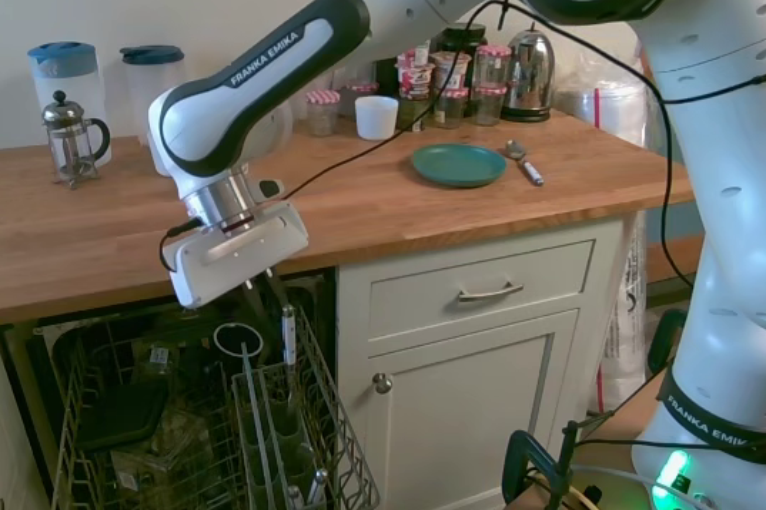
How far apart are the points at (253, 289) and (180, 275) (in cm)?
9.8
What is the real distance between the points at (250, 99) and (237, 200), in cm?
17.2
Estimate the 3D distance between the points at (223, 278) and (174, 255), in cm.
6.4
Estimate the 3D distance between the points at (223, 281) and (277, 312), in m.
0.094
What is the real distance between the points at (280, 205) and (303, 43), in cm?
27.4
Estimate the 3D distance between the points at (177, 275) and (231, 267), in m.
0.066
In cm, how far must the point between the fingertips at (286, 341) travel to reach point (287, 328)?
1.8
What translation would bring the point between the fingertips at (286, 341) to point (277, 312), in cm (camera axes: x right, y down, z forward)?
-1.1, -3.7, 0.0
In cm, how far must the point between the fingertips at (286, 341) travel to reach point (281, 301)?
5.1
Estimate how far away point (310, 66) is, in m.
0.542
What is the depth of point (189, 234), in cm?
68.2
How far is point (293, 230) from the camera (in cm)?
76.6
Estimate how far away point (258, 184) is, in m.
0.731
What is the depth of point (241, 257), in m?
0.702
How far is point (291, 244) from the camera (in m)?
0.757
